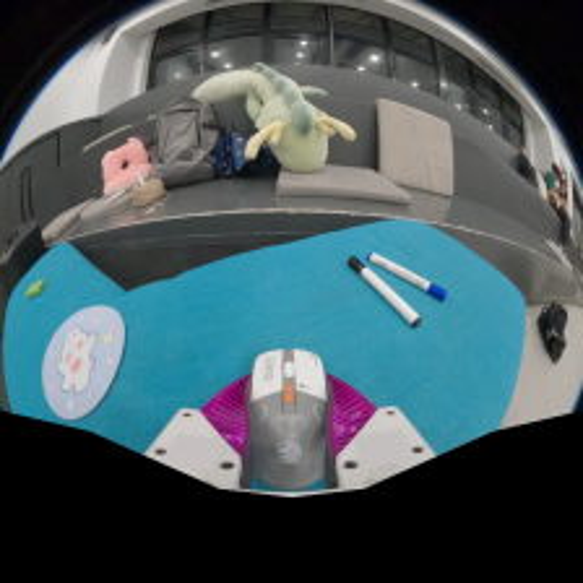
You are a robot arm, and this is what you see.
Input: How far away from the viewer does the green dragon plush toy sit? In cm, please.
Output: About 64.0 cm.
